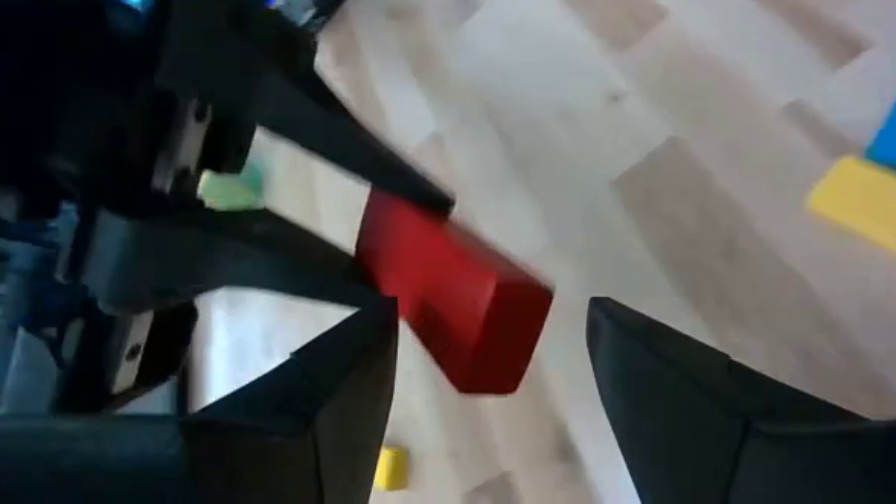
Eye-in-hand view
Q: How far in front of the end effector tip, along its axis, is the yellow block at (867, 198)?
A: About 9.4 cm.
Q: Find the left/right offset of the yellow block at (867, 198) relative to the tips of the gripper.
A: Right: 15.7 cm.
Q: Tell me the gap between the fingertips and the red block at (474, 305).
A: About 2.0 cm.
